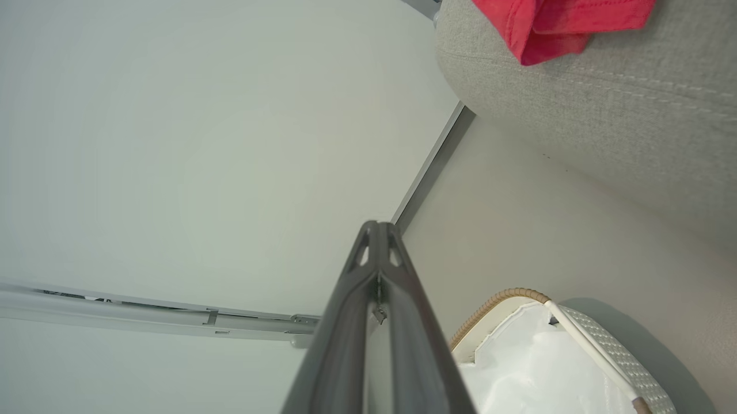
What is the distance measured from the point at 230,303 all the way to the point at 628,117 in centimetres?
93.6

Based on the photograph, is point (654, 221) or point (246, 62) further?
point (246, 62)

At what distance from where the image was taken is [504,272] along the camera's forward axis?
19.79 inches

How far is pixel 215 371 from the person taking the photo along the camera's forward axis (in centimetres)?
64.1

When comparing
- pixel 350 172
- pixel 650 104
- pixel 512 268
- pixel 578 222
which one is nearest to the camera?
pixel 650 104

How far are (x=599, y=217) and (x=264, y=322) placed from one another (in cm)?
84.0

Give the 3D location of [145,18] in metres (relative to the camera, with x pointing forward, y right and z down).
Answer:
(0.461, -0.383, -0.321)

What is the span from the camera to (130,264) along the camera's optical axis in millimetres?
686

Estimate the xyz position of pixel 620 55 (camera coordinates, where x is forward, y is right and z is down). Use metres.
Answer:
(0.145, 0.136, -0.081)

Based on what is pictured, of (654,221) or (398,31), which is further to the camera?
(398,31)

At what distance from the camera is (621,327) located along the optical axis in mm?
329

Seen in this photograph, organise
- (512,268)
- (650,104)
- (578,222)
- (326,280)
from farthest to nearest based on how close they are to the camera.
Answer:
(326,280) > (512,268) > (578,222) > (650,104)

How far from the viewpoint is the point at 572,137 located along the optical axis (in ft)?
0.69

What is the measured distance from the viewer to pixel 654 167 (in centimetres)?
16.1

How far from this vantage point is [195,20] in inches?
18.88

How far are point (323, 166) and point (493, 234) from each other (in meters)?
0.40

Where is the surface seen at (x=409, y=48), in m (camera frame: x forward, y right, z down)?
(0.570, 0.084, -0.319)

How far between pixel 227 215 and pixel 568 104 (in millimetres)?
701

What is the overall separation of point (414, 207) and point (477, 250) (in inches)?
10.95

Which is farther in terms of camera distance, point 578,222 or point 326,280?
point 326,280

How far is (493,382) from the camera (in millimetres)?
393

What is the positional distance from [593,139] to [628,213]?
253 mm

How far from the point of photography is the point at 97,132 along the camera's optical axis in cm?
52.8
